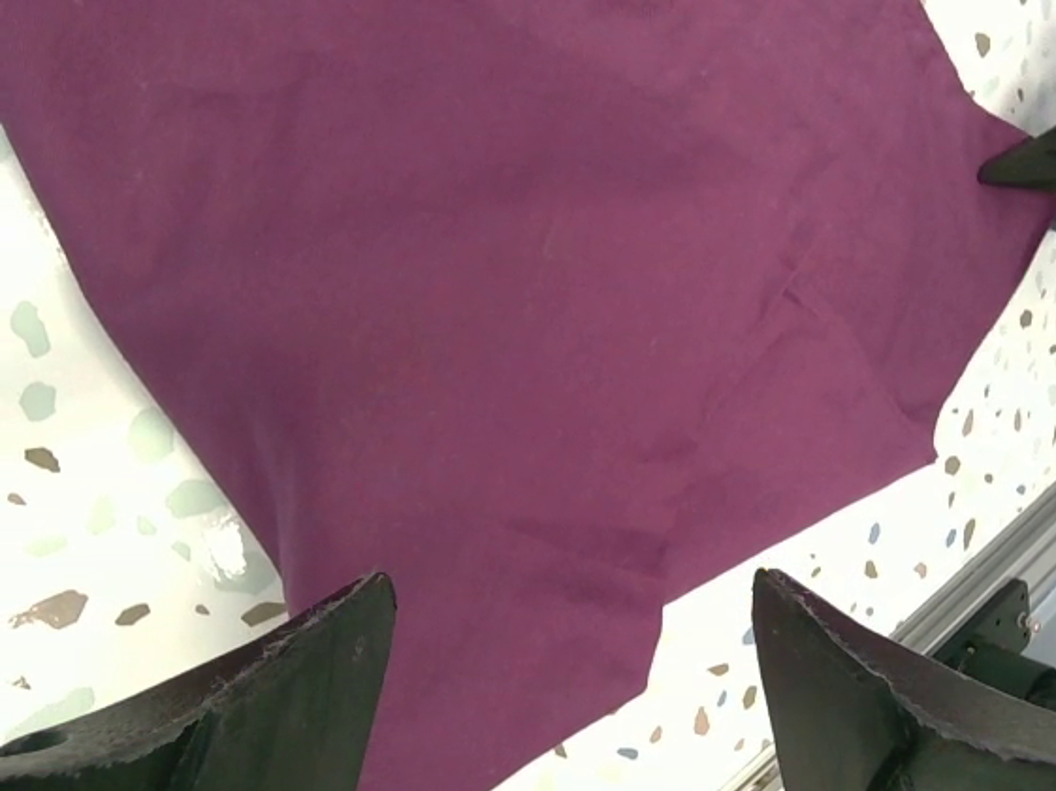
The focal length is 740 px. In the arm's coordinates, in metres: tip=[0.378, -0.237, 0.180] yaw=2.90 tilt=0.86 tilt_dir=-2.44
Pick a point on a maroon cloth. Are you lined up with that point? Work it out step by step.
Maroon cloth: at (533, 306)
Going straight down, the gripper lands at: (378, 472)
Gap right in the picture ≈ 0.063 m
Gap up in the picture ≈ 0.057 m
Picture right, in the arm's axes = (cos(yaw), sin(yaw)) = (cos(2.90), sin(2.90)) = (-0.971, 0.239)
Picture up, in the arm's axes = (-sin(yaw), cos(yaw)) = (-0.239, -0.971)
Move = gap right × picture right + gap up × picture up = 0.063 × (-0.971, 0.239) + 0.057 × (-0.239, -0.971) = (-0.075, -0.040) m
Target = tip + move = (0.378, -0.237) + (-0.075, -0.040) = (0.303, -0.277) m
Length of the move = √((-0.075)² + (-0.040)²) = 0.085 m
Lined up (within 0.02 m)? 0.085 ≥ 0.02, so no
